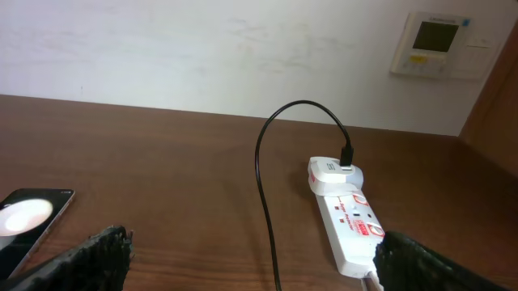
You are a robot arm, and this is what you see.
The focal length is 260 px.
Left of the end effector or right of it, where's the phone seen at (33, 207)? left
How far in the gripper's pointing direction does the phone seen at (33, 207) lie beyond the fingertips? about 175 mm
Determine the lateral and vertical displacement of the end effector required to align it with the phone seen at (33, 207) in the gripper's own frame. left by 265 mm, then down by 124 mm
